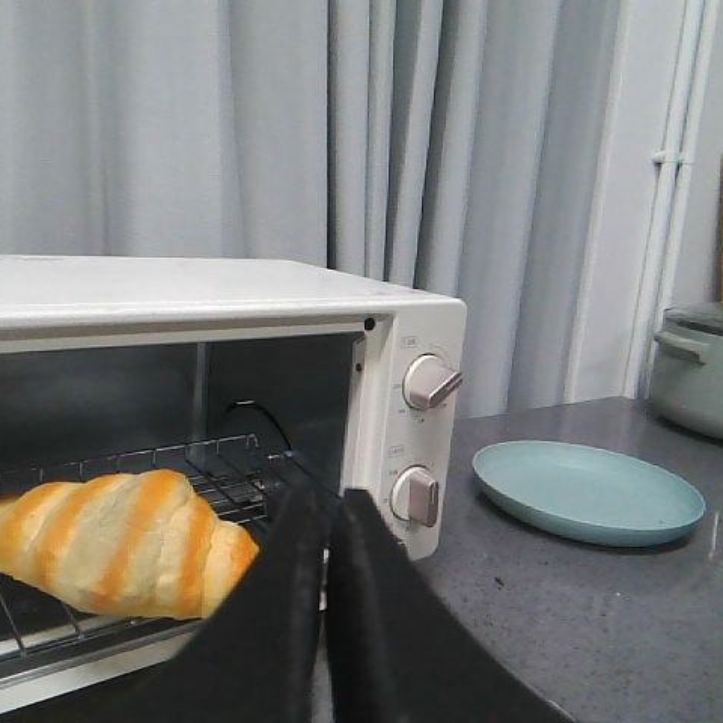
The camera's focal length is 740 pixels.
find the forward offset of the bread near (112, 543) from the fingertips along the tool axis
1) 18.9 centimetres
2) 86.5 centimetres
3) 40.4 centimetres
1
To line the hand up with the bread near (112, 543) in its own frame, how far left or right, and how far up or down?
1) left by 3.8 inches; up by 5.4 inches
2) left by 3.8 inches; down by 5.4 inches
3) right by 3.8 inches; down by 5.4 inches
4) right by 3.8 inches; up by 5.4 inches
2
